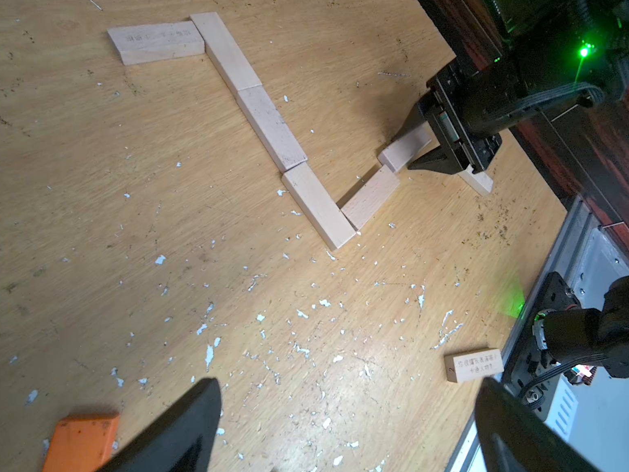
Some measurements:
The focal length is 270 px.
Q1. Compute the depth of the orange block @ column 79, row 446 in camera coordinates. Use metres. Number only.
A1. 0.181

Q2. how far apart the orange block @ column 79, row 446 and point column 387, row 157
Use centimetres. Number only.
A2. 34.9

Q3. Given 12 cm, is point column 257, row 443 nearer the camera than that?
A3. No

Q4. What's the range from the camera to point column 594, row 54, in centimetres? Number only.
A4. 16.7

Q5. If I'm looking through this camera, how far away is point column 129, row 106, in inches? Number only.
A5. 10.3

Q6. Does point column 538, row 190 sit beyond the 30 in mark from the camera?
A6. No

